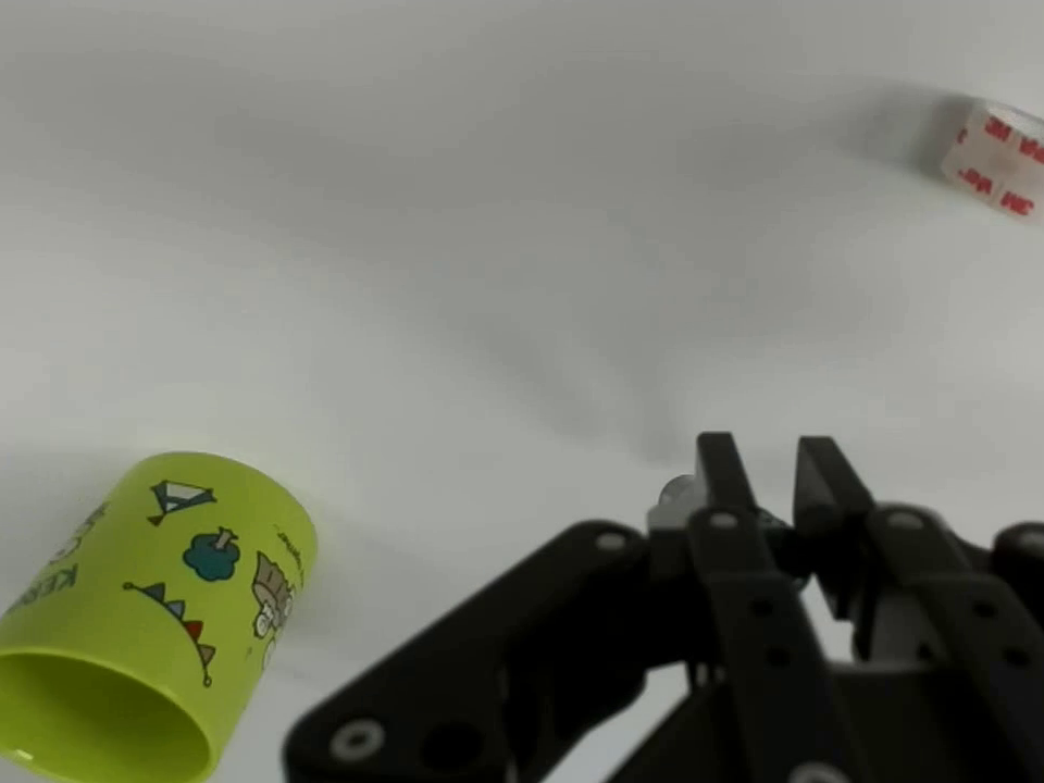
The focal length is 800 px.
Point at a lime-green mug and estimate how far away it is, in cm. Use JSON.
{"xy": [162, 578], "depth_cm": 26.7}
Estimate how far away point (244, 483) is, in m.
0.317
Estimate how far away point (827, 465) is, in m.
0.155
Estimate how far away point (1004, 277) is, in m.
0.261
